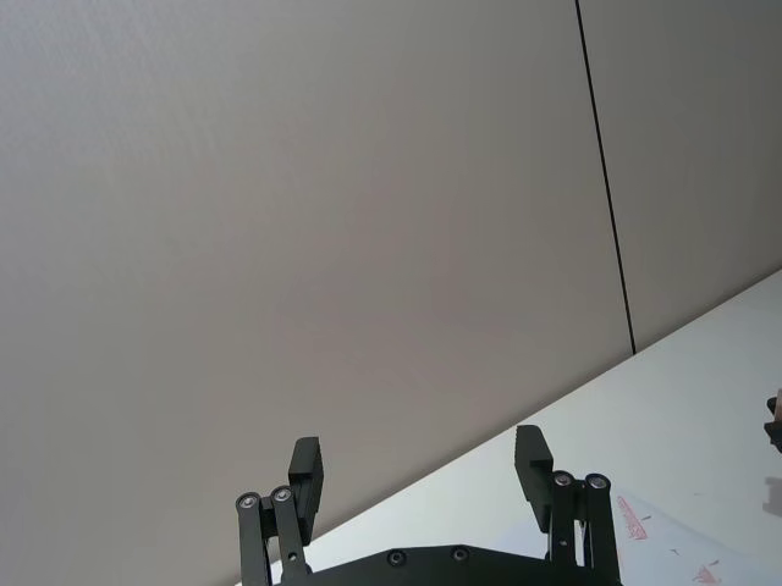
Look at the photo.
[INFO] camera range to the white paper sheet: 0.301 m.
